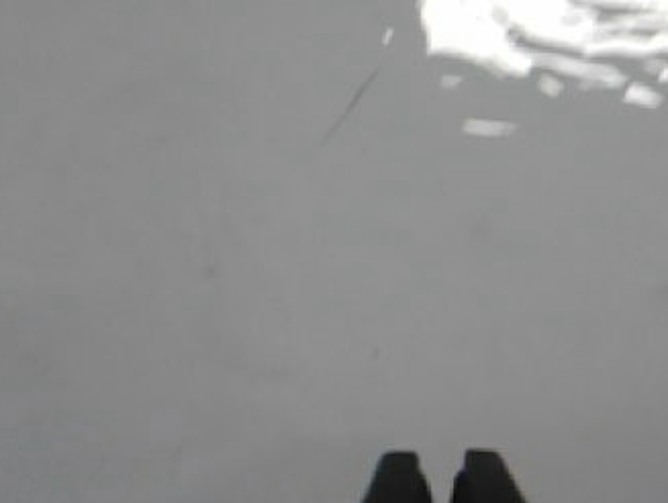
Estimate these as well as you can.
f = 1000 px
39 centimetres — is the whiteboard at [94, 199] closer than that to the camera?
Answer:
yep
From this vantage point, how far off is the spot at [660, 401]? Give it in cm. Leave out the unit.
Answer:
17.6
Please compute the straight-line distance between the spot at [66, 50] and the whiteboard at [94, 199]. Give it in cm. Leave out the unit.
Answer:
2.9
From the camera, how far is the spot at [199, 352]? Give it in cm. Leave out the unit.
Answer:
18.1
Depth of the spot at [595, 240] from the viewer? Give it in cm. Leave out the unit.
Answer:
18.3
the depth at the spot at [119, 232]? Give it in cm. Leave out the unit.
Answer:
18.5
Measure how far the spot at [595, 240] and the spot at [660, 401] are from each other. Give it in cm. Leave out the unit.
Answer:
3.1
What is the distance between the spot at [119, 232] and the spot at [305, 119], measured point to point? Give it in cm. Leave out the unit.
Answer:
3.9
